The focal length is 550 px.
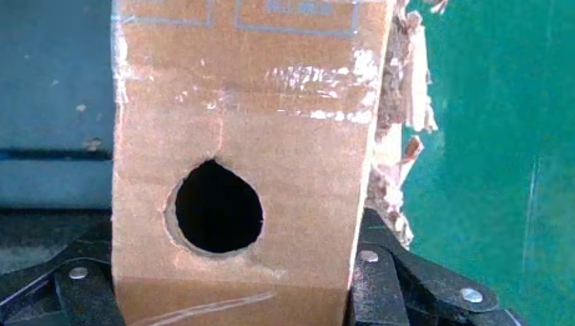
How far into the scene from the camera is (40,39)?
0.368 meters

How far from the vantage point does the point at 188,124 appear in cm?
9.8

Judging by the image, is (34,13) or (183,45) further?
(34,13)

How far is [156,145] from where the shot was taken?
99 millimetres

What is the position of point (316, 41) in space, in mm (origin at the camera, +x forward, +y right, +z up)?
(97, 5, 21)

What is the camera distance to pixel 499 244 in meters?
0.501

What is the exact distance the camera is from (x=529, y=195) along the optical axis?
1.623 feet

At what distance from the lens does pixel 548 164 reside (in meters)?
0.491

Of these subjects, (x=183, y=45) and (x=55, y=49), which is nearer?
(x=183, y=45)

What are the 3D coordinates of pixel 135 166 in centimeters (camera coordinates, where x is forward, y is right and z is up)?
(9.9, -2.9, -0.1)

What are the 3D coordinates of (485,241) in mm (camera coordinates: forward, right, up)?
(498, 171, -69)

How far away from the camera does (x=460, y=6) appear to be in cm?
44.0

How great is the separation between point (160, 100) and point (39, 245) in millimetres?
278

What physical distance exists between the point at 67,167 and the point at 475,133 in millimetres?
326

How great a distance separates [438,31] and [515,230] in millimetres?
190

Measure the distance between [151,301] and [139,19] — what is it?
0.182ft

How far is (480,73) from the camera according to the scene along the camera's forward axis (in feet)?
1.499

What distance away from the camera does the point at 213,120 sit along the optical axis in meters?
0.098

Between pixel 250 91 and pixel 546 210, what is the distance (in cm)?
46.8

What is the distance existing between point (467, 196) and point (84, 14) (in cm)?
34.1
